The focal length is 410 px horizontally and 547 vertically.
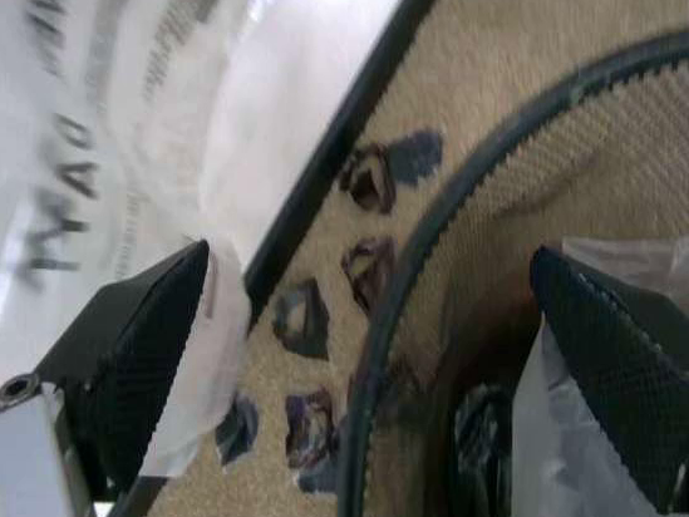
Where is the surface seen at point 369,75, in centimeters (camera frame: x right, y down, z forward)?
(2.7, -14.3, 42.7)

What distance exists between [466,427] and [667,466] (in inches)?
12.04

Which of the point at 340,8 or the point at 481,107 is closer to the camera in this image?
the point at 340,8

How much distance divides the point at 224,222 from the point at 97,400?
294mm

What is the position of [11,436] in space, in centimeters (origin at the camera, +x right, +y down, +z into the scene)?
(-5.3, 2.1, 6.4)

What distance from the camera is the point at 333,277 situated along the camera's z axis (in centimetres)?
43.8

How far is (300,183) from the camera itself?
1.359ft

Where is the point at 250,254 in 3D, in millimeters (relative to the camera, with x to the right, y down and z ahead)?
(-93, -3, 404)

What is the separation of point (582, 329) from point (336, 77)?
333 mm

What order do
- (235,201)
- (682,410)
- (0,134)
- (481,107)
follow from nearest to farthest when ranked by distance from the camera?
(682,410) → (0,134) → (235,201) → (481,107)

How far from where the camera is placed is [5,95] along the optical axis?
0.417ft

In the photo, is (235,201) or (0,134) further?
(235,201)

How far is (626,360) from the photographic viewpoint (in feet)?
0.276

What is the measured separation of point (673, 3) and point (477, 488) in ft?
1.292

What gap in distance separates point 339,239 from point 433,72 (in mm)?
175

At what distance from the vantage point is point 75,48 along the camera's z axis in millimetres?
202

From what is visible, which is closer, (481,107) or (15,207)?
(15,207)

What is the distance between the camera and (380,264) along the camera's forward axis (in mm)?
426

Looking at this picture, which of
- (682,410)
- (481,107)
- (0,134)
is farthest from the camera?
(481,107)

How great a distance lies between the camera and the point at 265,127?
1.135 feet

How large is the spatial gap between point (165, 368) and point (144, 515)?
418mm

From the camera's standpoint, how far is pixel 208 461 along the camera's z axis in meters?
0.430

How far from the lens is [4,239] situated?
125 mm
